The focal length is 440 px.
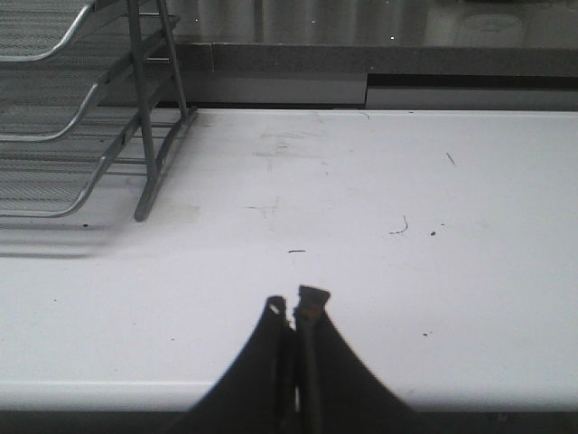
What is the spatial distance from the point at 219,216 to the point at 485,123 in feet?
1.370

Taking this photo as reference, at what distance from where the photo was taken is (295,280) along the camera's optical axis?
361 mm

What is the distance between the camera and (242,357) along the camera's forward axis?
8.2cm

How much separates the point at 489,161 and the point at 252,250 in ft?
1.070

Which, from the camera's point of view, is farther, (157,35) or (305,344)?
(157,35)

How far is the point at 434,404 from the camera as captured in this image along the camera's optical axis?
276mm

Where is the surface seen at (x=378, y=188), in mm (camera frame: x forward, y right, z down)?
(484, 101, -19)

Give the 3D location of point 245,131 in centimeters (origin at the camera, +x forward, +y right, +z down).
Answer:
(60.3, -5.6, -10.2)

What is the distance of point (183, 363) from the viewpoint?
294 millimetres

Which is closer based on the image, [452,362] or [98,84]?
[452,362]

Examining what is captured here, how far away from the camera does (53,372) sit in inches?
11.26

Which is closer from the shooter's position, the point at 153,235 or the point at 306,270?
the point at 306,270

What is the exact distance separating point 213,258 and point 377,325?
148 mm

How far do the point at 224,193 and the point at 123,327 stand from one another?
0.192 m

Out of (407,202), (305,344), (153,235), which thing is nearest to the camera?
(305,344)

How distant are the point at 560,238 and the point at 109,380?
1.292ft

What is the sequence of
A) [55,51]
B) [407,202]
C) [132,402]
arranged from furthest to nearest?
[407,202]
[55,51]
[132,402]

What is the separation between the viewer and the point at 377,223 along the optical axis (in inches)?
16.85

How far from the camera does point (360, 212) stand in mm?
443

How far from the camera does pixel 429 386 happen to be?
0.282 meters

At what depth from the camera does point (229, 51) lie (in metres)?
0.619

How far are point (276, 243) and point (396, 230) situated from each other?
0.378 ft

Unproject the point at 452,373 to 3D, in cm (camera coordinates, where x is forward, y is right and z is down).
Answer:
(28.9, 10.7, 10.8)
